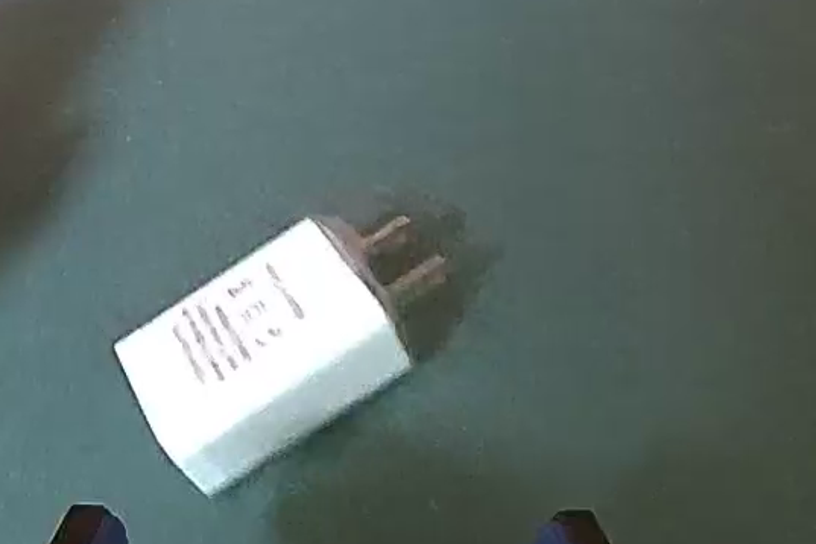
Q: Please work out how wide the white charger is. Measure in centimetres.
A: around 3.3 centimetres
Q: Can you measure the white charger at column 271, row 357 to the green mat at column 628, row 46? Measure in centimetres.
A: around 11.6 centimetres
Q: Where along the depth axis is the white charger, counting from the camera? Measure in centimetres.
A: around 15.2 centimetres
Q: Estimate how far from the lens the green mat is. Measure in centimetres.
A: around 20.4 centimetres
